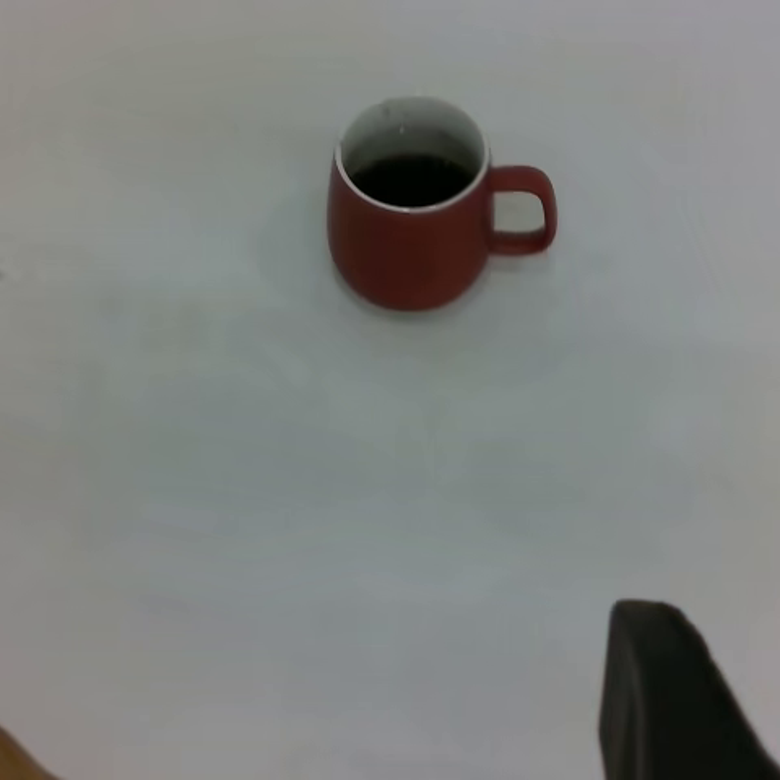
Prompt: need width of the cup
Give it in millimeters.
Response: The cup measures 101 mm across.

Prompt: What's the camera depth reading for the cup, in millimeters?
Response: The distance from the camera to the cup is 514 mm.

